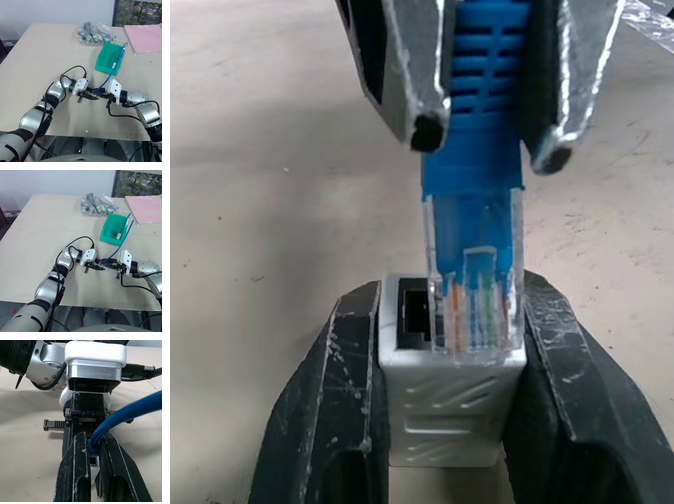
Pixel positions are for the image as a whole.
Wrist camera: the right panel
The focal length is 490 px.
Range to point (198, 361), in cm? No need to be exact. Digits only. 10
